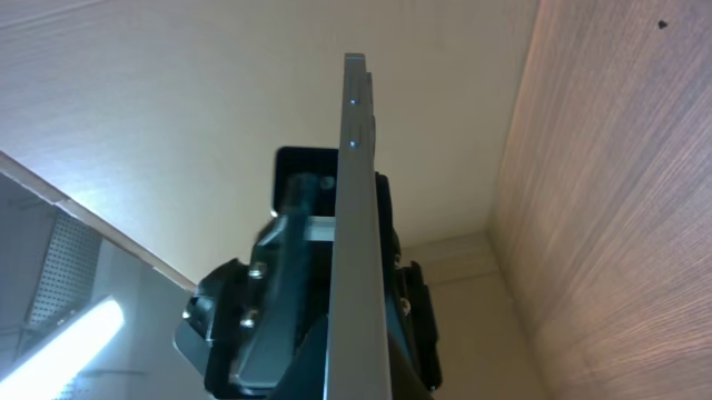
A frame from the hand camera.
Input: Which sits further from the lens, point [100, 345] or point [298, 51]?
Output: point [100, 345]
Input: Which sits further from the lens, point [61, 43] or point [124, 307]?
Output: point [124, 307]
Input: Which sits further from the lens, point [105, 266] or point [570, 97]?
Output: point [105, 266]
